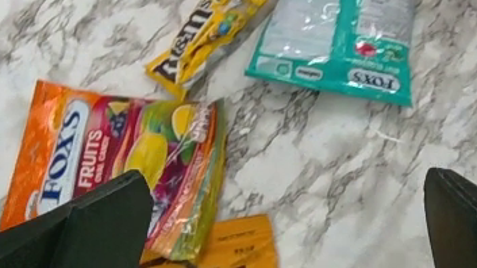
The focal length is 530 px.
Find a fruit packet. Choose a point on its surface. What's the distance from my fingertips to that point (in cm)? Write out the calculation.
Where the fingertips would meet: pixel (286, 181), depth ~ 14.9 cm
Fruit packet: pixel (85, 136), depth ~ 41.9 cm
Ahead = object depth - fingertip depth = 41.9 - 14.9 = 27.0 cm
Right of the fingertips ~ -17.2 cm
Down from the fingertips ~ -0.2 cm
Straight-line distance = sqrt(ahead**2 + right**2 + down**2) = sqrt(27.0**2 + (-17.2)**2 + (-0.2)**2) = 32.0 cm
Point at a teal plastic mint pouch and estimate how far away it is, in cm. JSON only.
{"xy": [338, 30], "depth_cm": 43.5}
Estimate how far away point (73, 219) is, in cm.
10.3
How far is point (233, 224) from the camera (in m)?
0.415
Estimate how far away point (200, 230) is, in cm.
40.0
